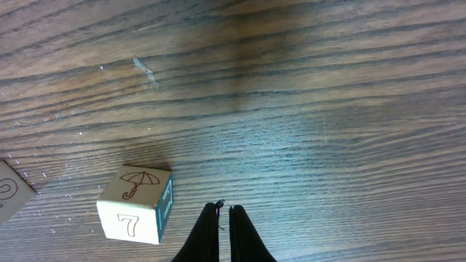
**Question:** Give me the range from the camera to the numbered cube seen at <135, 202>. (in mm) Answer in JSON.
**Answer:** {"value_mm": 118}

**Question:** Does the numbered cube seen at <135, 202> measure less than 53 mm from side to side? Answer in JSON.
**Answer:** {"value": true}

